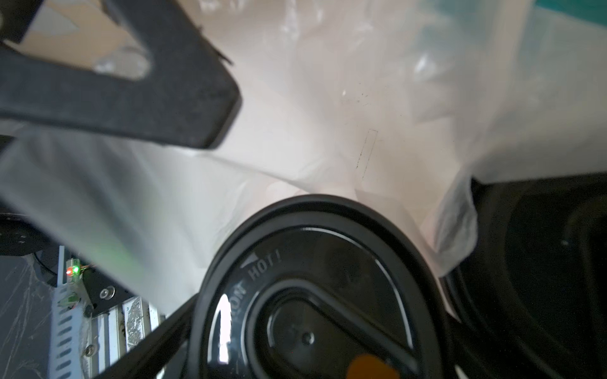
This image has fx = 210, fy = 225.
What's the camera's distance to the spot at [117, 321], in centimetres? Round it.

24

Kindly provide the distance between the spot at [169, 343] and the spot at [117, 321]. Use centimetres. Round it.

27

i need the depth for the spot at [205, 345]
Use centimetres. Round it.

7

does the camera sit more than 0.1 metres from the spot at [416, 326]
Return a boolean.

False

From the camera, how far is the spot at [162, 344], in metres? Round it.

0.06

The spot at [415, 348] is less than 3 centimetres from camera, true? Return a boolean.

False

